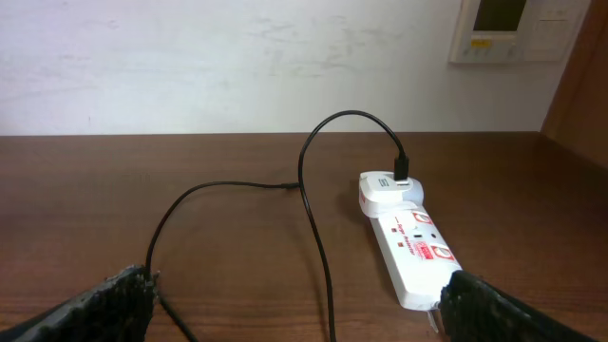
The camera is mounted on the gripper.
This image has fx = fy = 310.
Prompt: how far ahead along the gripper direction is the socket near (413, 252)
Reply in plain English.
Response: I'd say 16.9 centimeters.

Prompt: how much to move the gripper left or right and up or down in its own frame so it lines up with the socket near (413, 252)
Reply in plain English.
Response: It's 10.9 centimeters to the right and 12.7 centimeters down in the gripper's frame.

